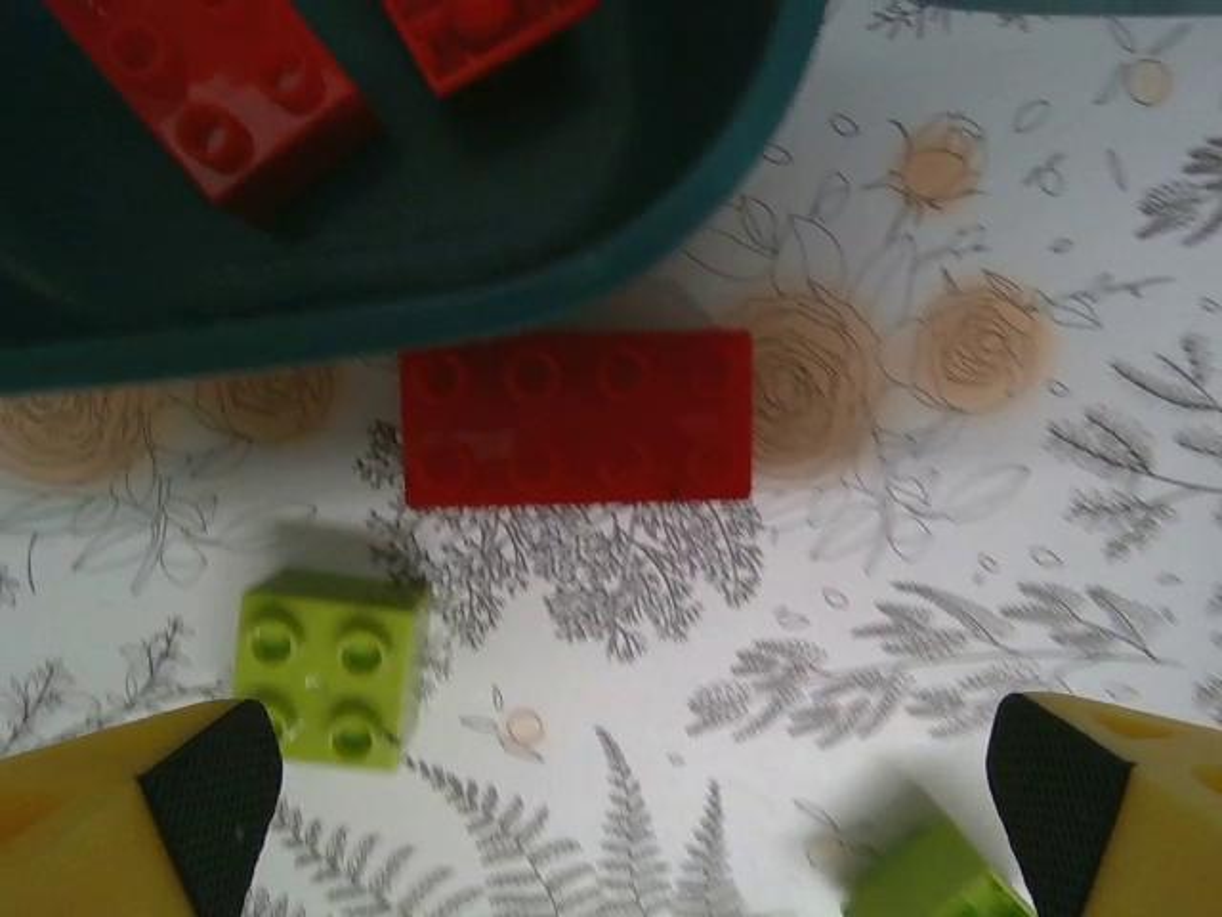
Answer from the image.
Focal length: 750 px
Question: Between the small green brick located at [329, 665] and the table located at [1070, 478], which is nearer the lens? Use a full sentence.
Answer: Of the table located at [1070, 478] and the small green brick located at [329, 665], the lower depth value goes to the small green brick.

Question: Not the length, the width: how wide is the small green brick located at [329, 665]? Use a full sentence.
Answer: To fit around the small green brick located at [329, 665], the fingers should spread 3.2 centimeters.

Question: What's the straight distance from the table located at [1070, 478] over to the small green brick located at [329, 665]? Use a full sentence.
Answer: The segment joining the table located at [1070, 478] and the small green brick located at [329, 665] has a length of 15.7 centimeters.

